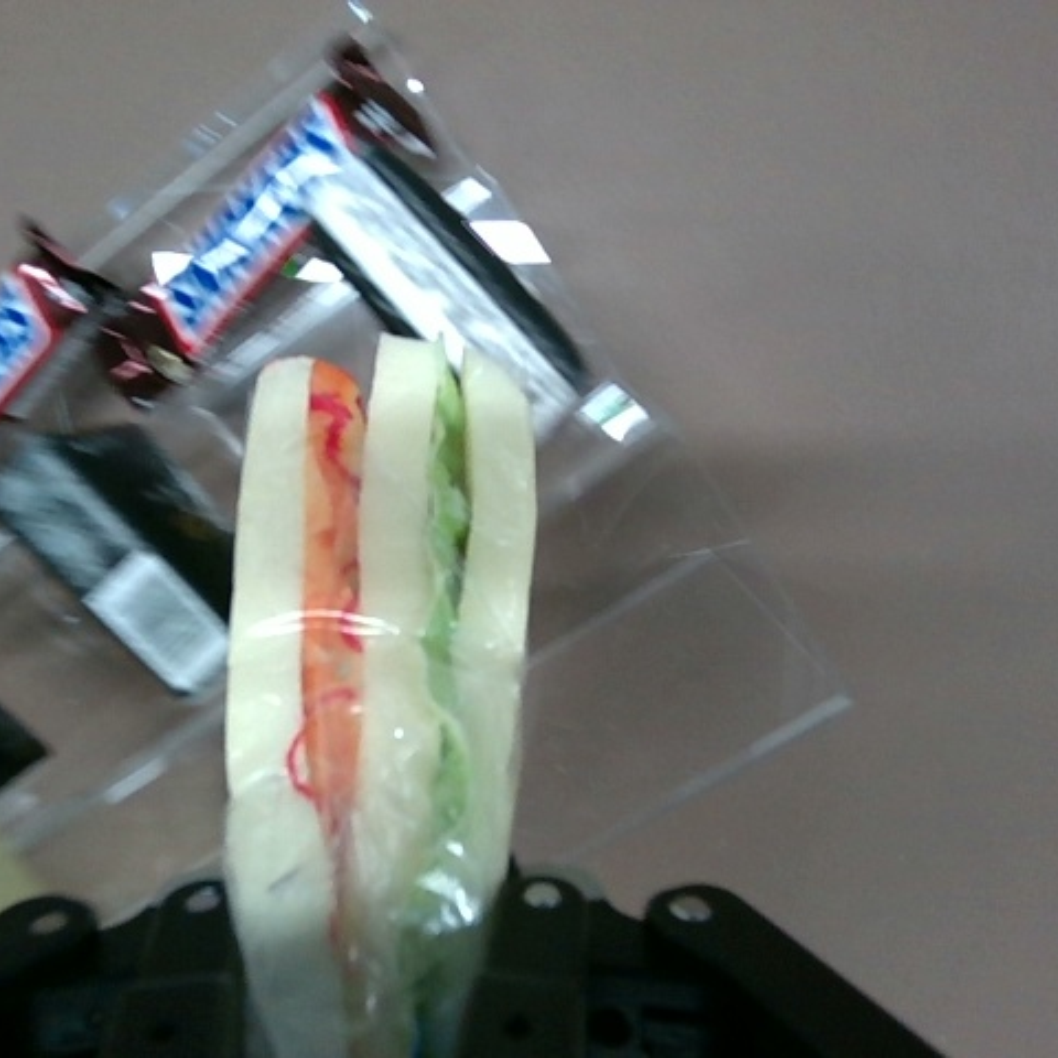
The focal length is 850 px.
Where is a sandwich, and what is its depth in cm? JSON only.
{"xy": [386, 508], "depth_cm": 12.1}
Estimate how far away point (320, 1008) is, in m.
0.10
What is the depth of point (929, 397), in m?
0.32
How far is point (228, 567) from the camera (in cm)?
22.9
